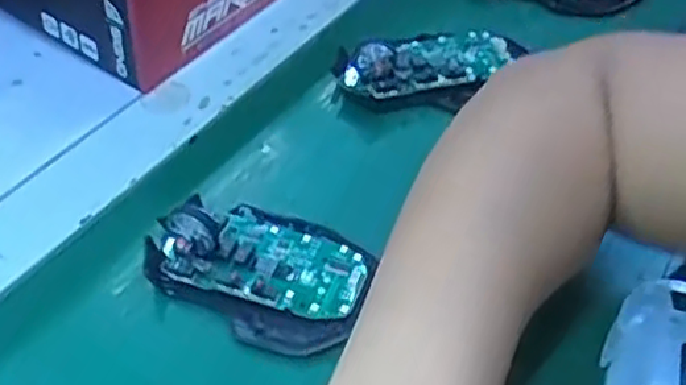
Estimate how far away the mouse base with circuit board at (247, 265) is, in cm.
40.6
